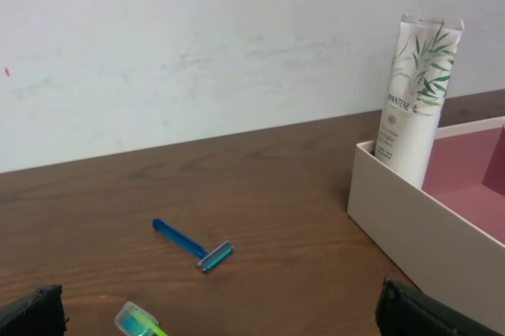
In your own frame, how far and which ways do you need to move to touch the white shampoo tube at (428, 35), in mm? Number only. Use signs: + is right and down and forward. 169, -63, 211
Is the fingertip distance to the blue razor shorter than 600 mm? Yes
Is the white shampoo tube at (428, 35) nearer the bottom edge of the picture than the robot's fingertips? No
